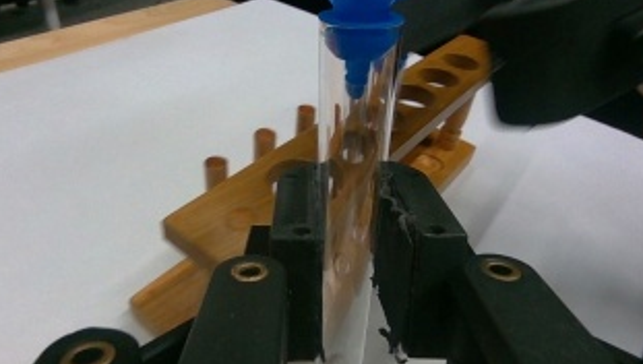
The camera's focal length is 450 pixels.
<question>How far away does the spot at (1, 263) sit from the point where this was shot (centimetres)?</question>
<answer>About 21.4 centimetres from the camera.</answer>
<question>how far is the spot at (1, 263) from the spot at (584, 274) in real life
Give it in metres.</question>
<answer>Somewhere around 0.314 metres.</answer>
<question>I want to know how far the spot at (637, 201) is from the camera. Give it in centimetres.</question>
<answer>32.7 centimetres, roughly.</answer>
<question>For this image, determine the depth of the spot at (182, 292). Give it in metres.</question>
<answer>I'd estimate 0.199 metres.</answer>
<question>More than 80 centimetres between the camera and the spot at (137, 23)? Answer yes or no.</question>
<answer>no</answer>
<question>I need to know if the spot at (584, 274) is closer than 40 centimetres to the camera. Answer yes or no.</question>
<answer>yes</answer>
